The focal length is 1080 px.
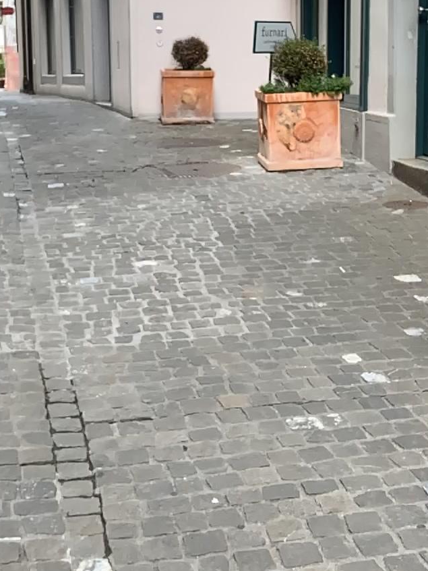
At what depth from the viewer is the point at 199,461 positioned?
3.16 metres

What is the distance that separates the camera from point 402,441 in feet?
10.6

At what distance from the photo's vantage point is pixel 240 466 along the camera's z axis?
3.12 m

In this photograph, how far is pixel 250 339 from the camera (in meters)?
4.15

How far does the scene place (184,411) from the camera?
11.5 feet
